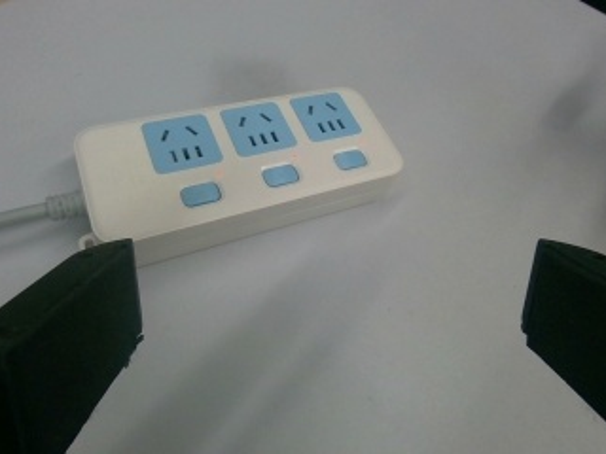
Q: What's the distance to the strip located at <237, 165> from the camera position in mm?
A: roughly 209mm
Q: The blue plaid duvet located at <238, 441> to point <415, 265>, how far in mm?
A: not in the image
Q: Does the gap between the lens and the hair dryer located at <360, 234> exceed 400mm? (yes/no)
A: no hair dryer visible
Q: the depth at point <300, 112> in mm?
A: roughly 237mm
